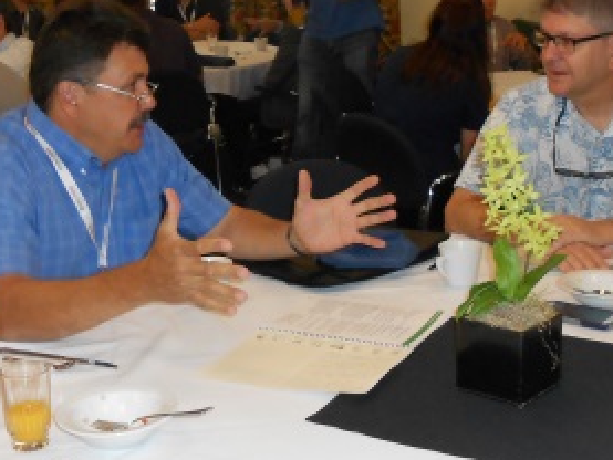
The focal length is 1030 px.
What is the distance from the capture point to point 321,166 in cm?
264

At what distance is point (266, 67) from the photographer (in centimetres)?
680

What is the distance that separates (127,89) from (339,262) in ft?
1.89

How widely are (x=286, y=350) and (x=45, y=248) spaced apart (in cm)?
65

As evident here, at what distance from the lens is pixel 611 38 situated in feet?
8.24

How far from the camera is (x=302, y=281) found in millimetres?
2098

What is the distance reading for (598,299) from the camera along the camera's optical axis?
75.8 inches

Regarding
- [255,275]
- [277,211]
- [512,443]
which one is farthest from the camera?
[277,211]

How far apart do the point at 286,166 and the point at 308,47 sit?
11.7 feet

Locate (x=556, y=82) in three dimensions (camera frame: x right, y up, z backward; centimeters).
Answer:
(62, 37, -254)

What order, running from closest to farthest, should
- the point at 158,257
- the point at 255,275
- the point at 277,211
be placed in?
the point at 158,257 → the point at 255,275 → the point at 277,211

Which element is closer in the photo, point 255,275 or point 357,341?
point 357,341

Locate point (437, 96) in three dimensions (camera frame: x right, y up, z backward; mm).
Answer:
(558, 573, -4377)

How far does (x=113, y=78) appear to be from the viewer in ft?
7.04

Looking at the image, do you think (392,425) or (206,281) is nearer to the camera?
(392,425)

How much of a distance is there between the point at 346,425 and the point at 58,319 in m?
0.61

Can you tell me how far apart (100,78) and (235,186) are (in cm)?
441

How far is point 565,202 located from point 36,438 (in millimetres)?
1612

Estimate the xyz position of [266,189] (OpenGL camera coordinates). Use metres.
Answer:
(-0.10, 0.11, -2.63)

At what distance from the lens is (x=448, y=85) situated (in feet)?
14.3

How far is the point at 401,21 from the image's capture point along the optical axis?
9.56 m

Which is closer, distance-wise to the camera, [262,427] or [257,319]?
[262,427]

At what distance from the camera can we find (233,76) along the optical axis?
654 cm
